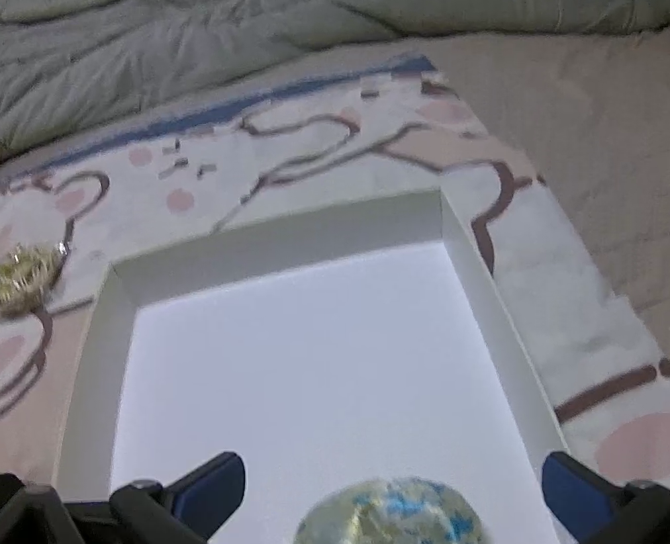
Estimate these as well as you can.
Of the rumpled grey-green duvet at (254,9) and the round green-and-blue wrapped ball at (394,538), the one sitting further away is the rumpled grey-green duvet.
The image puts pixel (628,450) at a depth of 9 in.
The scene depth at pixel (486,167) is 16 in.
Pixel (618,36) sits 30 in from the camera.
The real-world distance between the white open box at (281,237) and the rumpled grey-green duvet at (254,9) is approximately 22 in.
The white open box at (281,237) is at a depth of 15 in.
